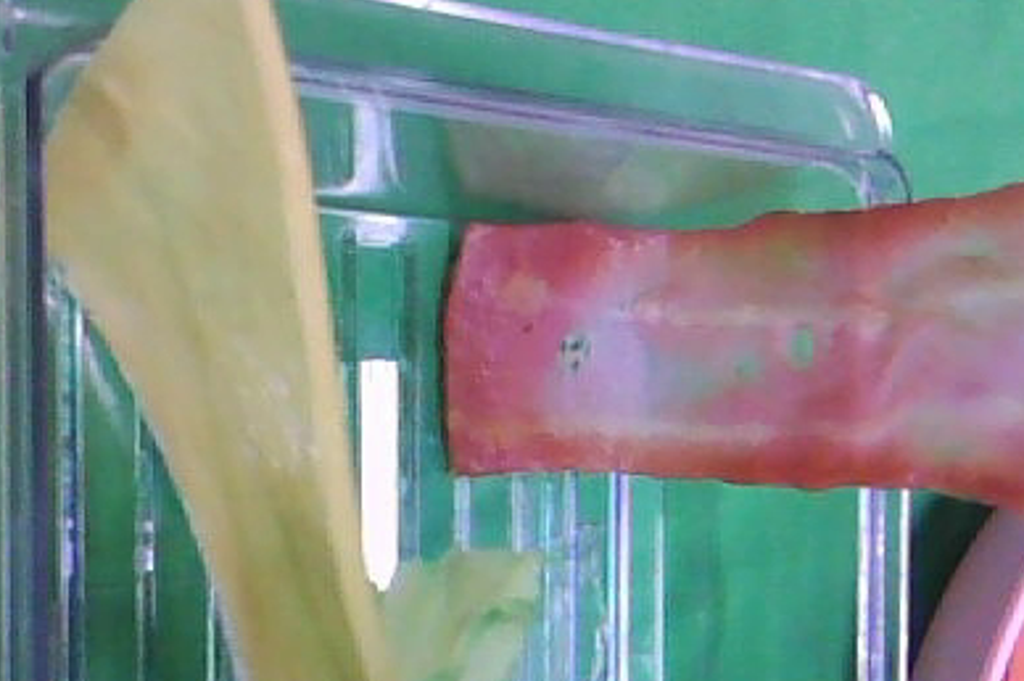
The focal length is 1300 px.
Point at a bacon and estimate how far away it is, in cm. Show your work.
Location: (998, 347)
Edges: (824, 214), (835, 483)
Apparent size = √((835 − 824)² + (483 − 214)²) = 269 px
Physical size ≈ 4.2 cm
Depth = focal length × physical size ÷ apparent size = 1300 × 4.2 ÷ 269 = 20.3 cm
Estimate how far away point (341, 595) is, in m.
0.117
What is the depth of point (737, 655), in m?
0.251
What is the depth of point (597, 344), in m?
0.226
